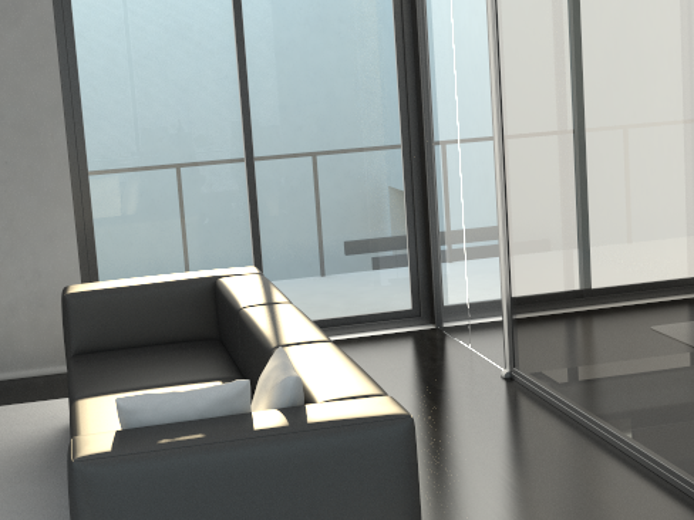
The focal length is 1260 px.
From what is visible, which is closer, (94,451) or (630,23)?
(94,451)

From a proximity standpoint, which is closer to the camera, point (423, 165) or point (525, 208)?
point (525, 208)

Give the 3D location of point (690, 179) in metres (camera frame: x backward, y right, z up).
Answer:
(-4.23, 1.15, 0.27)

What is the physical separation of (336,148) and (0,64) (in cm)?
191

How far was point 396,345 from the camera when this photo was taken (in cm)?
703

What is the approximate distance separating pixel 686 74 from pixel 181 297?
100 inches

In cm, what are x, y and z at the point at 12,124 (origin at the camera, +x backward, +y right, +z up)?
(-671, -179, 72)

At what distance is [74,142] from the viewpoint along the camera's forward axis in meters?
6.89

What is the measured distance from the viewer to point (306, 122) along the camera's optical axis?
720 centimetres

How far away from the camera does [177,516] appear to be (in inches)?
128

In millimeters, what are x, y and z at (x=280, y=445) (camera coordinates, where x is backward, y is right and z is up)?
(-3302, -173, -485)

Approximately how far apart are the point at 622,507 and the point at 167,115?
3647mm

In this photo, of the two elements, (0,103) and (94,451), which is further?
(0,103)

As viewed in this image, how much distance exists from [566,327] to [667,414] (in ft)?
3.03

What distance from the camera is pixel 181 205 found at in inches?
279

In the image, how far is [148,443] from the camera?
10.7 ft

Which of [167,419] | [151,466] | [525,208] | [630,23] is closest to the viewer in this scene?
[151,466]

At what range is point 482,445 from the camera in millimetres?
5185

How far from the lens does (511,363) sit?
6.17m

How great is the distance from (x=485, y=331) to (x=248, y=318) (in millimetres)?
2068

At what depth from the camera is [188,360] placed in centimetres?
532

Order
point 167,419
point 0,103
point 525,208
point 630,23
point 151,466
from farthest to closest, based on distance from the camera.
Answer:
point 0,103 → point 525,208 → point 630,23 → point 167,419 → point 151,466

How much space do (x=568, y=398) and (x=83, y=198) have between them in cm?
297
